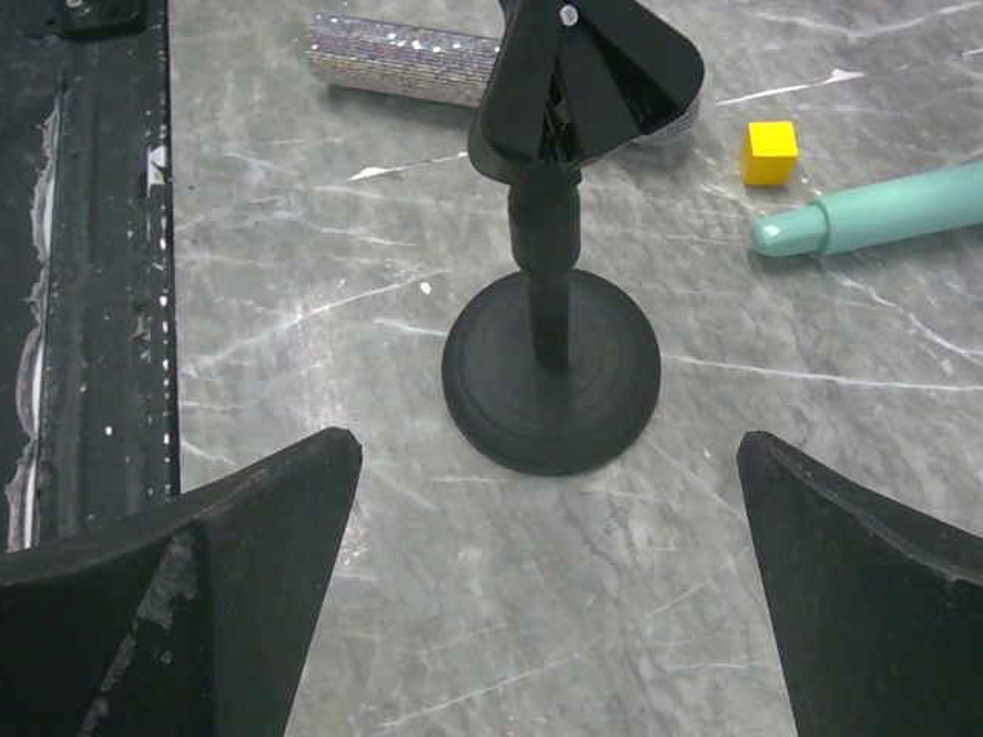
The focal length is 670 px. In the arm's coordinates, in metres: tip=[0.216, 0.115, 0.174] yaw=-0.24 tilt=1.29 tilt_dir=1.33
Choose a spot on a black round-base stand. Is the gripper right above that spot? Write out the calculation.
Black round-base stand: at (553, 349)
Where the gripper would land: (556, 557)
Offset right in the image ≈ -0.001 m
Offset up in the image ≈ 0.088 m
Image right, in the arm's axes = (cos(yaw), sin(yaw)) = (cos(-0.24), sin(-0.24)) = (0.971, -0.238)
Image up, in the arm's axes = (-sin(yaw), cos(yaw)) = (0.238, 0.971)
Move = offset right × image right + offset up × image up = -0.001 × (0.971, -0.238) + 0.088 × (0.238, 0.971) = (0.020, 0.086) m
Goal = tip + move = (0.216, 0.115) + (0.020, 0.086) = (0.236, 0.201) m
Distance to move = √(0.020² + 0.086²) = 0.088 m
Lined up (within 0.02 m)? 0.088 ≥ 0.02, so no
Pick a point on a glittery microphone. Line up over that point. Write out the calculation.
Glittery microphone: at (381, 57)
Where the gripper would land: (556, 557)
Offset right in the image ≈ -0.103 m
Offset up in the image ≈ 0.277 m
Image right, in the arm's axes = (cos(yaw), sin(yaw)) = (cos(-0.24), sin(-0.24)) = (0.971, -0.238)
Image up, in the arm's axes = (-sin(yaw), cos(yaw)) = (0.238, 0.971)
Move = offset right × image right + offset up × image up = -0.103 × (0.971, -0.238) + 0.277 × (0.238, 0.971) = (-0.034, 0.293) m
Goal = tip + move = (0.216, 0.115) + (-0.034, 0.293) = (0.182, 0.408) m
Distance to move = √((-0.034)² + 0.293²) = 0.295 m
Lined up to begin with (within 0.02 m)? 0.295 ≥ 0.02, so no
